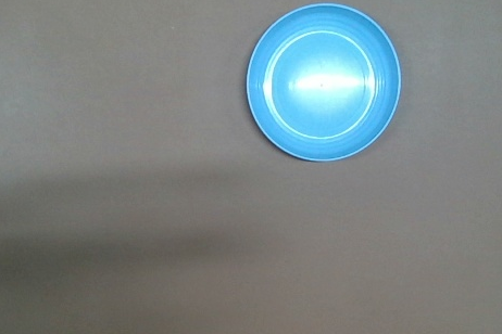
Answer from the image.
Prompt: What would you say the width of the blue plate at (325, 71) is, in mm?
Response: 194 mm.

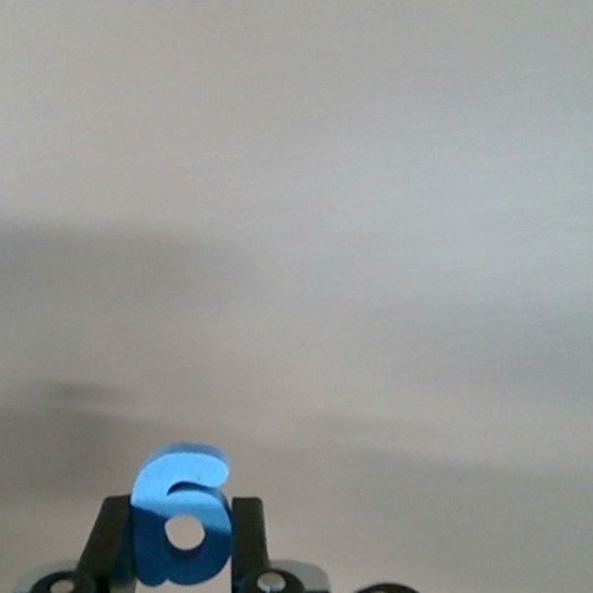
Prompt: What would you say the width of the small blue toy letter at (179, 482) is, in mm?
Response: 23 mm.

